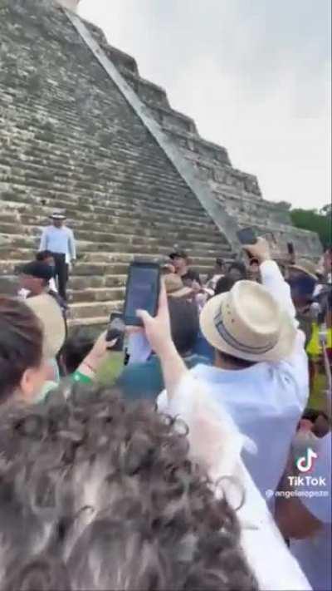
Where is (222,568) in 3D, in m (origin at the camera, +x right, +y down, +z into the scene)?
(0.04, 0.21, 0.62)

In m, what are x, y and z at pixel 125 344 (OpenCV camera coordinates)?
(-0.11, 0.13, 2.20)

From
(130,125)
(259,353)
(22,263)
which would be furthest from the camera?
(130,125)

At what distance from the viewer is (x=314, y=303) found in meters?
4.52

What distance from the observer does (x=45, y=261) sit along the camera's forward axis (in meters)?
6.66

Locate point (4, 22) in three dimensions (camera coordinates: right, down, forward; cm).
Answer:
(-272, -459, 1371)

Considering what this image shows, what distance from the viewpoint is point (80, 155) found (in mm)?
11898

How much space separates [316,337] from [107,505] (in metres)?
4.12

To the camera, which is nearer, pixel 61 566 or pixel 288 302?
pixel 61 566

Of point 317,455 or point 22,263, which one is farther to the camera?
point 22,263

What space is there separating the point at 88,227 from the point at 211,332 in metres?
8.21

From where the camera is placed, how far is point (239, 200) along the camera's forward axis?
16.5 m

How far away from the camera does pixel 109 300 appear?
8703 millimetres

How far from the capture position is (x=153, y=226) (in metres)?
11.8

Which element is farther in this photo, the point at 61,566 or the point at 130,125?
the point at 130,125

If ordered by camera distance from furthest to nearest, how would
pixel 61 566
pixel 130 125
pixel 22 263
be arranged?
pixel 130 125 → pixel 22 263 → pixel 61 566

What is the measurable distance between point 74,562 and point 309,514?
1.55m

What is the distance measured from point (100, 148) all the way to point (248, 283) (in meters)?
10.9

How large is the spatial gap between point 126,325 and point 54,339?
30 centimetres

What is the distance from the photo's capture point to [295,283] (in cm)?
426

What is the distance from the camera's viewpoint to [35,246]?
28.6ft

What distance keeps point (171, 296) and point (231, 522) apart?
2.94m

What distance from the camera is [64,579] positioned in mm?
559
